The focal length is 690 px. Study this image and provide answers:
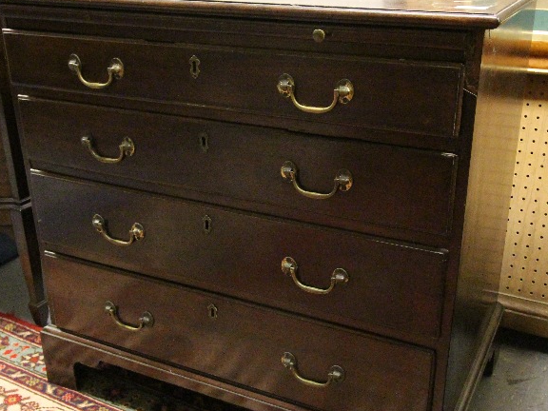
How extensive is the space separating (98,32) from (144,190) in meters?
0.32

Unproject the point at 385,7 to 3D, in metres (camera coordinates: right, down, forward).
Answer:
(0.18, -0.31, 1.09)

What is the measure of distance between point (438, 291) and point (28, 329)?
4.33ft

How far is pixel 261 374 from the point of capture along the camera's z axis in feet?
4.75

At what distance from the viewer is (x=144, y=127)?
136 cm

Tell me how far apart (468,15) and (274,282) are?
611mm

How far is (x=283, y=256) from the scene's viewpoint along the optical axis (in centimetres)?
131

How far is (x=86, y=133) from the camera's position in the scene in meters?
1.44

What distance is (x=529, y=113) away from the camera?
1.75 m

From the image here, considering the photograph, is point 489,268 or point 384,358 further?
point 489,268

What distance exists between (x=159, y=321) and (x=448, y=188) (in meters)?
0.74

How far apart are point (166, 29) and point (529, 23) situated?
0.74m

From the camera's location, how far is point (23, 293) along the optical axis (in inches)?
87.5

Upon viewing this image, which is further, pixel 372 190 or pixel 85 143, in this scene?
pixel 85 143

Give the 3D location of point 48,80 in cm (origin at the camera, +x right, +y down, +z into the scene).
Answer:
(-47, -26, 144)

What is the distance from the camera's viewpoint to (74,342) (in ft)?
5.52

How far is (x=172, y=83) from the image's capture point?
1291mm

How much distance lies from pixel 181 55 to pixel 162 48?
0.04m

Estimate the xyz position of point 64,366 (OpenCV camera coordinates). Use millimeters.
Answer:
(-530, 407, 1729)

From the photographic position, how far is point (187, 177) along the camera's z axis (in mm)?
1352

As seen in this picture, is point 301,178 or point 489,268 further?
point 489,268
